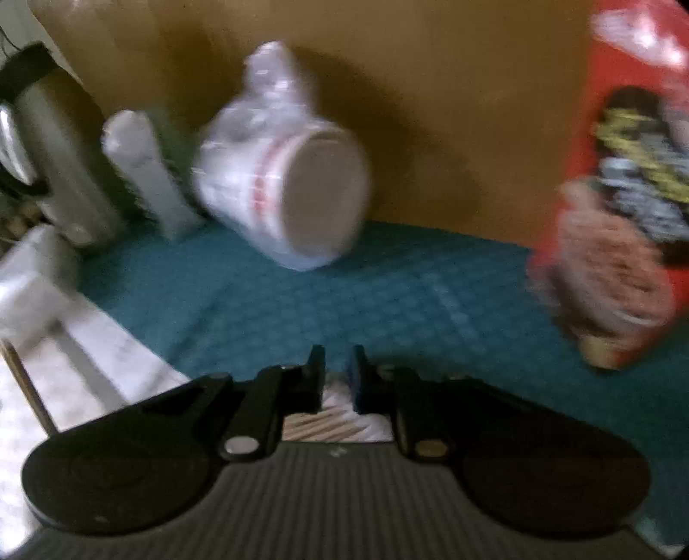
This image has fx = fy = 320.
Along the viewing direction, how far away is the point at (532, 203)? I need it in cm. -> I'd estimate 19.9 centimetres.
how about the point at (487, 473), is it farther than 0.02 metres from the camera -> Yes.
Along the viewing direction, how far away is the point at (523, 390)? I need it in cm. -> Its depth is about 13.4 centimetres.
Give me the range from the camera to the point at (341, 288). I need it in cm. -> Its depth is about 19.2 centimetres.
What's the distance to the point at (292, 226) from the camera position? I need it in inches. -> About 7.0 inches.
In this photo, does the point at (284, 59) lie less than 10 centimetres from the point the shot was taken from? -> No.
